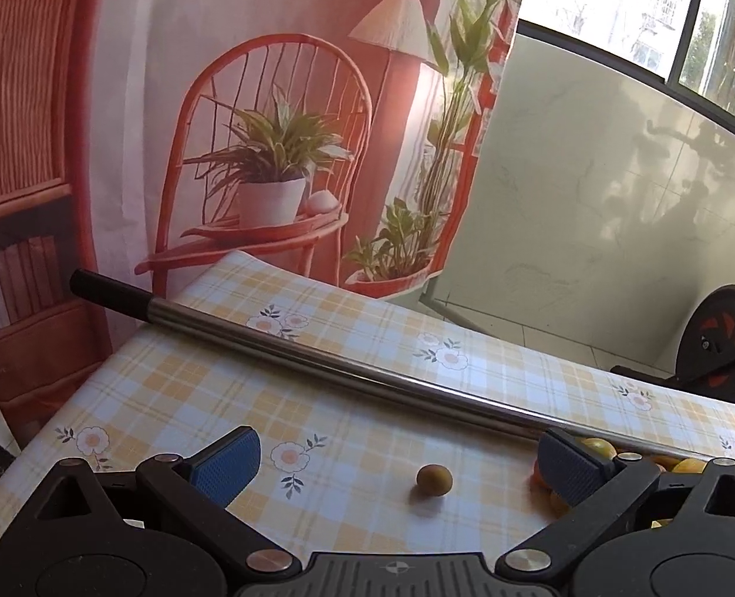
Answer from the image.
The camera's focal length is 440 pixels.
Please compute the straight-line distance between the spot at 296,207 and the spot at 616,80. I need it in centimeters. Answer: 111.1 centimeters
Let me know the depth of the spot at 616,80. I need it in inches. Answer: 43.8 inches
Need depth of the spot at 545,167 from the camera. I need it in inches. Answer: 51.3 inches
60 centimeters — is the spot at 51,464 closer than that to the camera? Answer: yep
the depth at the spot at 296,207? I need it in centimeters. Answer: 77.9 centimeters
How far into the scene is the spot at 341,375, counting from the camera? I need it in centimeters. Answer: 41.0 centimeters
